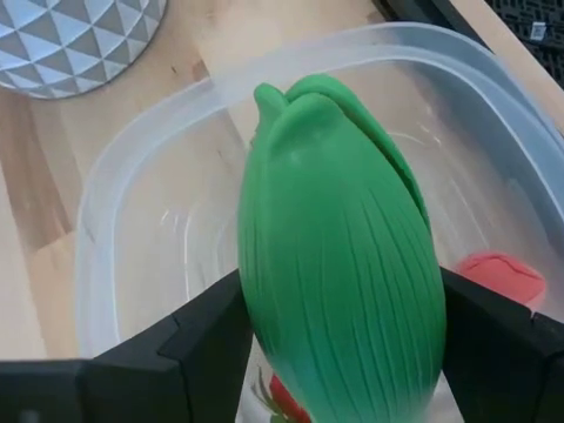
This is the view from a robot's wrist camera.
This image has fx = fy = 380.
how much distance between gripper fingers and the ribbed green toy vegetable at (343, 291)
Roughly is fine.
4 cm in a straight line.
